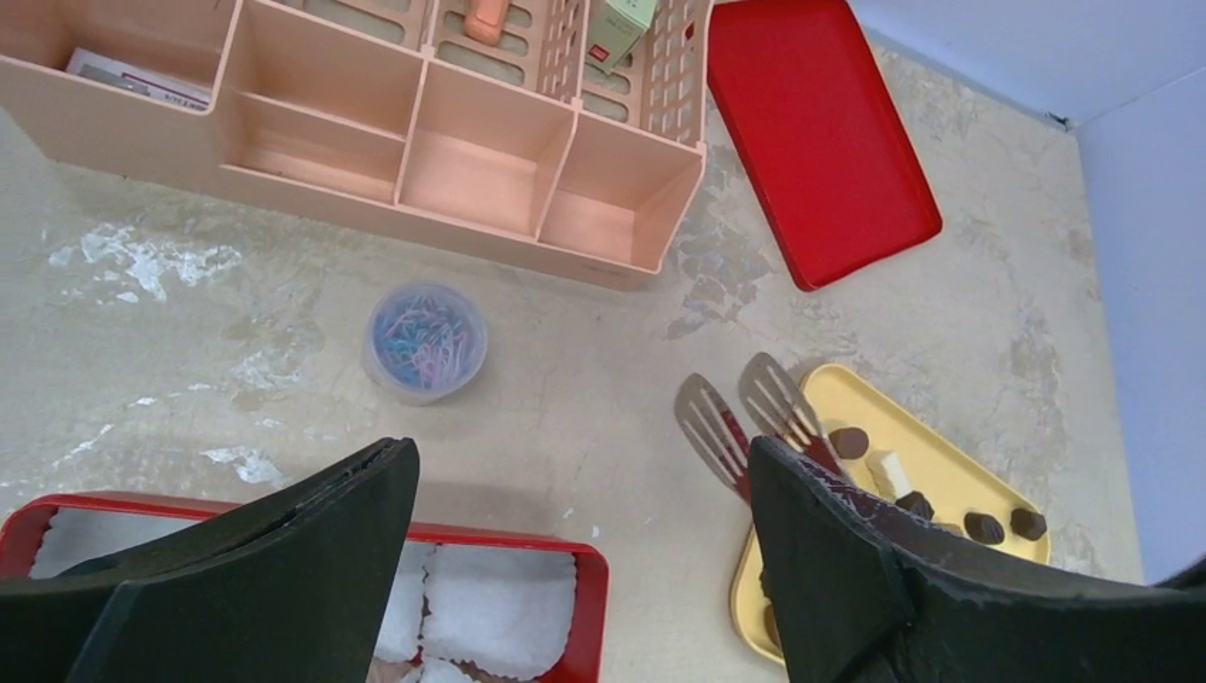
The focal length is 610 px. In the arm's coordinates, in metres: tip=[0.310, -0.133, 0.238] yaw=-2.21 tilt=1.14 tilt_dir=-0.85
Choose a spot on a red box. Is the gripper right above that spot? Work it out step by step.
Red box: pixel (127, 501)
Spot straight below the gripper: (428, 486)
Error right in the picture ≈ -0.127 m
Error up in the picture ≈ -0.011 m
Picture right, in the arm's axes = (cos(yaw), sin(yaw)) = (cos(-2.21), sin(-2.21)) = (-0.597, -0.803)
Picture up, in the arm's axes = (-sin(yaw), cos(yaw)) = (0.803, -0.597)
Move = error right × picture right + error up × picture up = -0.127 × (-0.597, -0.803) + (-0.011) × (0.803, -0.597) = (0.067, 0.109) m
Goal = tip + move = (0.310, -0.133) + (0.067, 0.109) = (0.377, -0.024) m
Length of the move = √(0.067² + 0.109²) = 0.128 m
Lined up (within 0.02 m)? 0.128 ≥ 0.02, so no
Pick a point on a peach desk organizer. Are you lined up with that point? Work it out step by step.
Peach desk organizer: pixel (534, 171)
Spot straight below the gripper: (428, 486)
Error right in the picture ≈ 0.043 m
Error up in the picture ≈ 0.190 m
Picture right, in the arm's axes = (cos(yaw), sin(yaw)) = (cos(-2.21), sin(-2.21)) = (-0.597, -0.803)
Picture up, in the arm's axes = (-sin(yaw), cos(yaw)) = (0.803, -0.597)
Move = error right × picture right + error up × picture up = 0.043 × (-0.597, -0.803) + 0.190 × (0.803, -0.597) = (0.127, -0.148) m
Goal = tip + move = (0.310, -0.133) + (0.127, -0.148) = (0.437, -0.281) m
Length of the move = √(0.127² + (-0.148)²) = 0.195 m
Lined up (within 0.02 m)? 0.195 ≥ 0.02, so no
